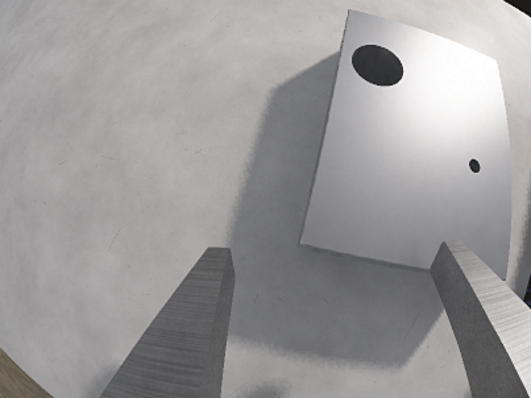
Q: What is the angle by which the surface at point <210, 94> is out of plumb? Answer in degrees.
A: 90
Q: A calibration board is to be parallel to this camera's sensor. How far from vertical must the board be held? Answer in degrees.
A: 77
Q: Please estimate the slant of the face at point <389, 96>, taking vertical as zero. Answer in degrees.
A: 90
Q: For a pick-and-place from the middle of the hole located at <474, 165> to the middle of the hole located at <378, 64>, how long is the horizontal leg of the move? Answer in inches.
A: 3
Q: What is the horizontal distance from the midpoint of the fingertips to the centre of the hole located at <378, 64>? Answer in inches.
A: 4
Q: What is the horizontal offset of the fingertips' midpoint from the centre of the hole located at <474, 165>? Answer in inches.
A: 4
